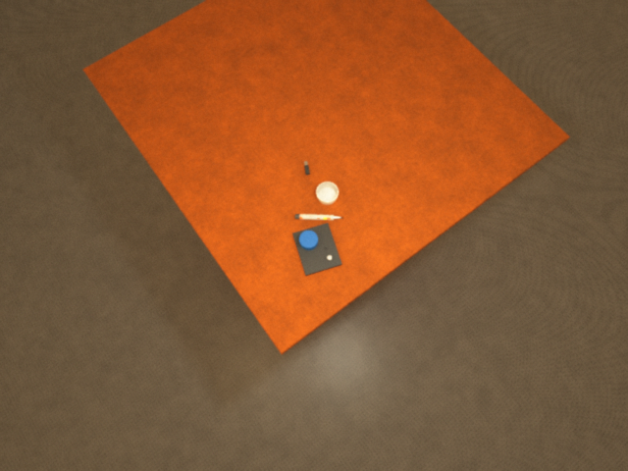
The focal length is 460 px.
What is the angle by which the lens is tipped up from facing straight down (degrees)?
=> approximately 19 degrees
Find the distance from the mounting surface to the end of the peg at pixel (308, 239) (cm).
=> approximately 2 centimetres
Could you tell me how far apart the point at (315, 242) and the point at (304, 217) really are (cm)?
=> approximately 8 centimetres
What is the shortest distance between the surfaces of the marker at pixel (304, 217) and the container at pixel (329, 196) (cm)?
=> approximately 3 centimetres
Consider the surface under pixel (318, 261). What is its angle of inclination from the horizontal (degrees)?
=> approximately 0 degrees
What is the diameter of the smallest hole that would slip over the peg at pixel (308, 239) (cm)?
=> approximately 5 centimetres
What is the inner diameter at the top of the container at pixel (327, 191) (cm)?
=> approximately 5 centimetres
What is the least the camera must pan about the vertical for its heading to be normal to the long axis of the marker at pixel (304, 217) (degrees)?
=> approximately 2 degrees
